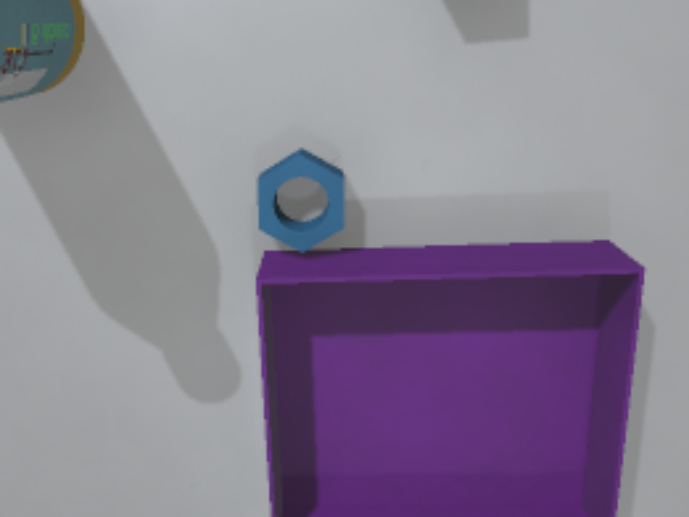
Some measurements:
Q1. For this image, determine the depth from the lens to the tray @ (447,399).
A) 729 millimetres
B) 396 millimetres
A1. B) 396 millimetres

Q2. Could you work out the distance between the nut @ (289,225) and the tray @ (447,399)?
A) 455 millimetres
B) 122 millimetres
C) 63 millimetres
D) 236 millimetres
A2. B) 122 millimetres

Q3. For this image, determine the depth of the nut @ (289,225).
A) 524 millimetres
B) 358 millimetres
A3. B) 358 millimetres

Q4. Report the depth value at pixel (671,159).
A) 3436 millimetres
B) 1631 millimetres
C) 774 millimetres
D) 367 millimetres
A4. D) 367 millimetres

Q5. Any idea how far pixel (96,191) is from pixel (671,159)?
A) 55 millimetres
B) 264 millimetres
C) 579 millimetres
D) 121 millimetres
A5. B) 264 millimetres

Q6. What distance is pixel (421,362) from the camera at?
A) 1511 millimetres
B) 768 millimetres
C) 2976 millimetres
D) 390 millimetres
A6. D) 390 millimetres

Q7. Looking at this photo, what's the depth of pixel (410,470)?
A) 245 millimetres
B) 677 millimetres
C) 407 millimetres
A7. C) 407 millimetres

